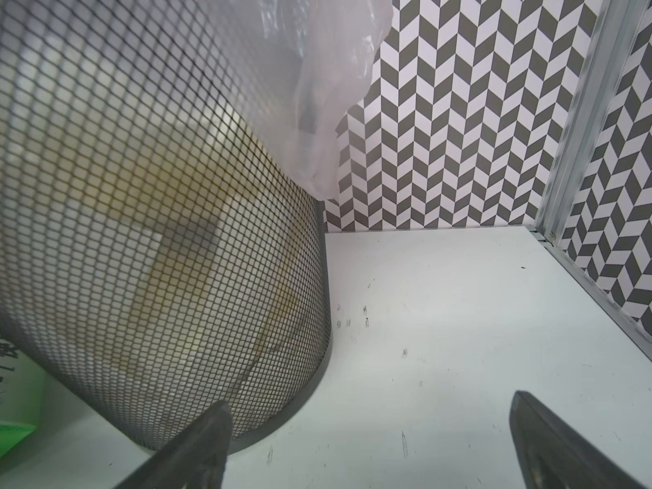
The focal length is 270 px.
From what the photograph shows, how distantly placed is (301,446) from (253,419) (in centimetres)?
4.2

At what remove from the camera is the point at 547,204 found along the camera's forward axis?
0.398 m

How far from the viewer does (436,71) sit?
1.161 feet

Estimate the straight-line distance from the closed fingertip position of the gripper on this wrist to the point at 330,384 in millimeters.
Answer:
167

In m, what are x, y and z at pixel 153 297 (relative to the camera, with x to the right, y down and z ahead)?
(-0.079, 0.023, 0.135)

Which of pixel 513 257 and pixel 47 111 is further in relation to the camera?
pixel 513 257

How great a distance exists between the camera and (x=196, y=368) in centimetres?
16.0

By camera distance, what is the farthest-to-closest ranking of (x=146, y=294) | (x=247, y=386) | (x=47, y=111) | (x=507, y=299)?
(x=507, y=299)
(x=247, y=386)
(x=146, y=294)
(x=47, y=111)

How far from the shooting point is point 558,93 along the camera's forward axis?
341 millimetres

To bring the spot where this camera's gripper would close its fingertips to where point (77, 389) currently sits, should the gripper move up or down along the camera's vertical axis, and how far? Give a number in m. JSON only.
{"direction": "down", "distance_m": 0.021}

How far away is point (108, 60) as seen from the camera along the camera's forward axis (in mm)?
96

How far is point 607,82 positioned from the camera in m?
0.308

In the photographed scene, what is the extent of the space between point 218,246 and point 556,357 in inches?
12.44

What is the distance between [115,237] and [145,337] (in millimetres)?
50

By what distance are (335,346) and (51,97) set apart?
0.828ft

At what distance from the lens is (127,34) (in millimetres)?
95

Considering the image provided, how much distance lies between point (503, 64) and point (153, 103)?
16.09 inches

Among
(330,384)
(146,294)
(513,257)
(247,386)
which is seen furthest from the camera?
(513,257)

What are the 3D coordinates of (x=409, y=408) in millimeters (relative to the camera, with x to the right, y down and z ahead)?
(71, 129, 219)

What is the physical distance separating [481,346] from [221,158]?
27.9cm

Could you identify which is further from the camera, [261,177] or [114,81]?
[261,177]

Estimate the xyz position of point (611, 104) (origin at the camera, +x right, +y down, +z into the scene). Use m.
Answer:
(0.356, -0.164, 0.313)

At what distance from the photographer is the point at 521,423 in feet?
0.252

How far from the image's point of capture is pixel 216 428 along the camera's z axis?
8.3 centimetres

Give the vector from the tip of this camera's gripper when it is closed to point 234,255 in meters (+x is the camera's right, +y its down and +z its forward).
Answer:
(-0.057, -0.048, 0.055)

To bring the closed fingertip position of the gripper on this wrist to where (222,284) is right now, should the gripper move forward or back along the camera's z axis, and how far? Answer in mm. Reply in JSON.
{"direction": "forward", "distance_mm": 56}

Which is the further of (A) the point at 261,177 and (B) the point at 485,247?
(B) the point at 485,247
